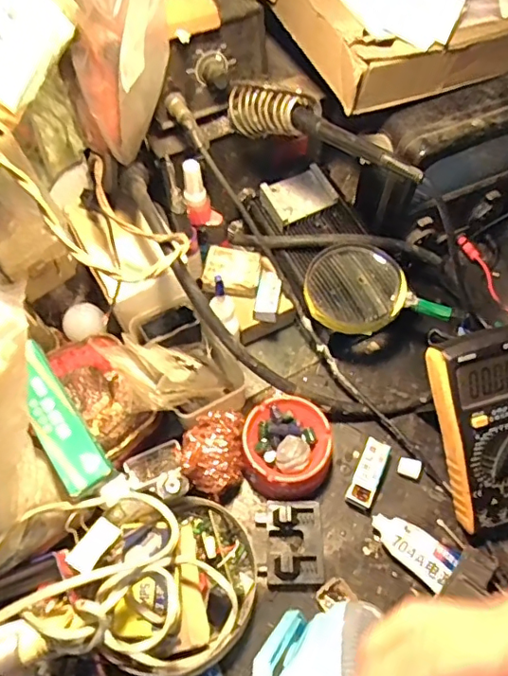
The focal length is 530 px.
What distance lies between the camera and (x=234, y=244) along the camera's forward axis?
0.56 meters

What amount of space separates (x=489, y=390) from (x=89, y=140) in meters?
0.42

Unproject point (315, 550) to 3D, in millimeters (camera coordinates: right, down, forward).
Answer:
(53, 185, 463)

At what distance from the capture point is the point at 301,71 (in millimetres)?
558

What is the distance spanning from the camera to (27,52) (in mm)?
331

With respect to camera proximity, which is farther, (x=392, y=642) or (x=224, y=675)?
(x=224, y=675)

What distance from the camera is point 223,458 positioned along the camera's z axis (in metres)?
0.46

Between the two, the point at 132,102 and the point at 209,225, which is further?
the point at 209,225

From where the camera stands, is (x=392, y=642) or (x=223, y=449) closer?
(x=392, y=642)

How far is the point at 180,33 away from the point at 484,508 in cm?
46.7

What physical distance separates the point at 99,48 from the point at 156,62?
0.05 meters

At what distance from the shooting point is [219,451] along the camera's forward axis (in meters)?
0.46

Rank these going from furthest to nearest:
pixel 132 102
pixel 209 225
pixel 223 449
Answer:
pixel 209 225 > pixel 223 449 > pixel 132 102

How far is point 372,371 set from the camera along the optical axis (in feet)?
1.80

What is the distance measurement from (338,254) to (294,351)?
111 millimetres

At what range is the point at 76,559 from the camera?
404mm

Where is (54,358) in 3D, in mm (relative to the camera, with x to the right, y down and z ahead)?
(-183, 19, 490)

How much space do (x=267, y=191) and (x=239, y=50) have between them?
0.443ft

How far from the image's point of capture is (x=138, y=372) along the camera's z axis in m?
0.47

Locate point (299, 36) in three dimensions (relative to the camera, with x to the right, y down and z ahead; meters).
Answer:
(0.040, -0.269, 0.475)

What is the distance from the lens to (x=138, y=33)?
0.34 meters

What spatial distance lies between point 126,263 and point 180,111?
0.14 m

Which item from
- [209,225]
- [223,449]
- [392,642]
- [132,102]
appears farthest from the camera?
[209,225]
